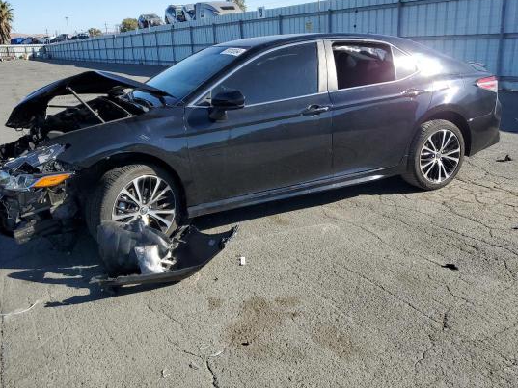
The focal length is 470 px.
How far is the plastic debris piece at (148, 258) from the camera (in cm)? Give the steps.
Edges: (146, 245), (153, 274)
Actual size ≈ 21.6 cm
Apparent size = √((153 − 146)² + (274 − 245)²) = 30 px
Depth = focal length × actual size / apparent size = 470 × 21.6 / 30 = 338.4 cm
